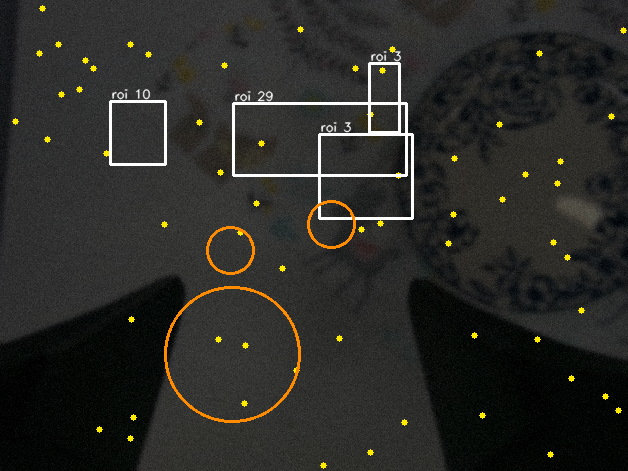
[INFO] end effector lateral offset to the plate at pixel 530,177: Right by 183 mm.
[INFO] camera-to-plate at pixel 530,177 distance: 309 mm.
